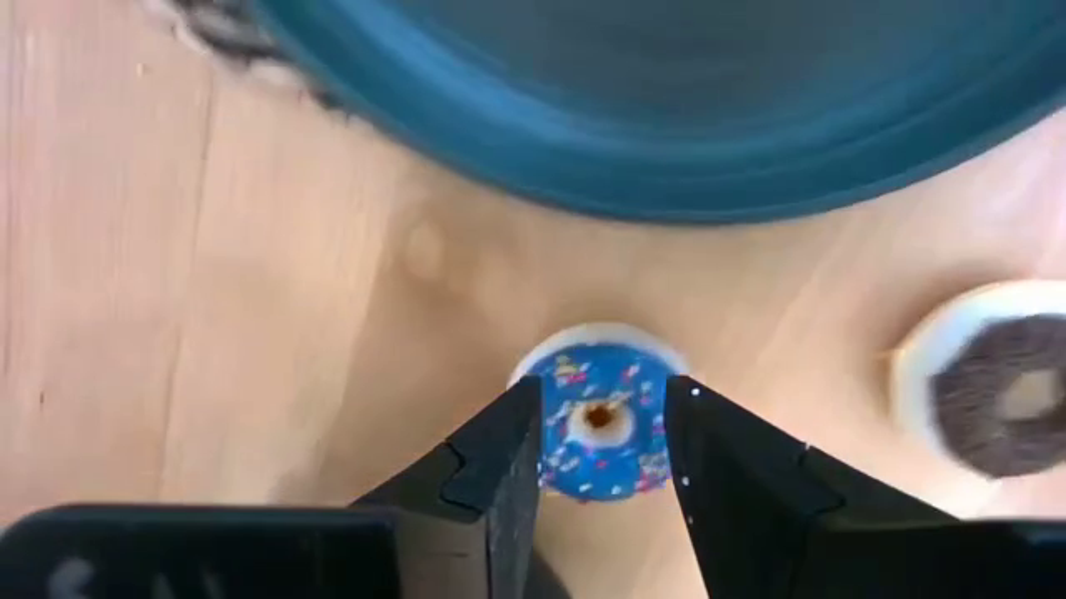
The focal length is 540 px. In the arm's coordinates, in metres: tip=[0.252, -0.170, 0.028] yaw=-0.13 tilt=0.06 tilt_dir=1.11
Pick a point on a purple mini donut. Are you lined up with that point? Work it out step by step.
Purple mini donut: at (595, 416)
Going straight down, the gripper lands at: (578, 355)
Offset right in the picture: about 0.004 m
Offset up in the picture: about -0.018 m
Picture right, in the arm's axes = (cos(yaw), sin(yaw)) = (cos(-0.13), sin(-0.13)) = (0.992, -0.130)
Picture up, in the arm's axes = (-sin(yaw), cos(yaw)) = (0.130, 0.992)
Move = offset right * picture right + offset up * picture up = 0.004 * (0.992, -0.130) + (-0.018) * (0.130, 0.992) = (0.002, -0.018) m
Target = tip + move = (0.252, -0.170) + (0.002, -0.018) = (0.254, -0.188) m
Distance to move = sqrt(0.002^2 + (-0.018)^2) = 0.018 m
Lined up (within 0.02 m)? 0.018 < 0.02, so yes
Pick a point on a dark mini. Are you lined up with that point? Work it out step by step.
Dark mini: at (1008, 375)
Going straight down, the gripper lands at: (578, 355)
Offset right in the picture: about 0.111 m
Offset up in the picture: about -0.008 m
Picture right, in the arm's axes = (cos(yaw), sin(yaw)) = (cos(-0.13), sin(-0.13)) = (0.992, -0.130)
Picture up, in the arm's axes = (-sin(yaw), cos(yaw)) = (0.130, 0.992)
Move = offset right * picture right + offset up * picture up = 0.111 * (0.992, -0.130) + (-0.008) * (0.130, 0.992) = (0.109, -0.022) m
Target = tip + move = (0.252, -0.170) + (0.109, -0.022) = (0.361, -0.192) m
Distance to move = sqrt(0.109^2 + (-0.022)^2) = 0.111 m
Lined up (within 0.02 m)? 0.111 >= 0.02, so no
